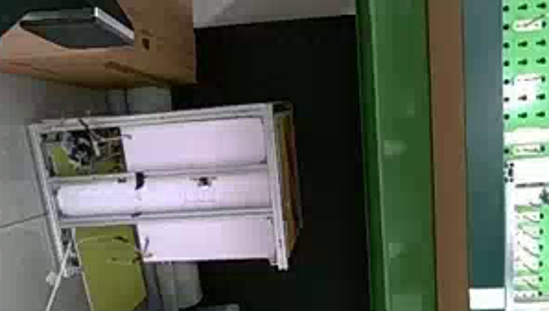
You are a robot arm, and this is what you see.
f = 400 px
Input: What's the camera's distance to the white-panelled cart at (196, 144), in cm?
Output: 87.8 centimeters
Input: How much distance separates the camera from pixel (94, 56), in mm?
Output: 769 millimeters
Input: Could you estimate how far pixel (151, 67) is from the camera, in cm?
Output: 91.5 centimeters
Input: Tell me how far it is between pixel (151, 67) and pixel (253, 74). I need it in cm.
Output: 40.3 centimeters
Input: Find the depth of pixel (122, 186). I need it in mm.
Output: 917 millimeters
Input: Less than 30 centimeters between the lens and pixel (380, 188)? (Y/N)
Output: N
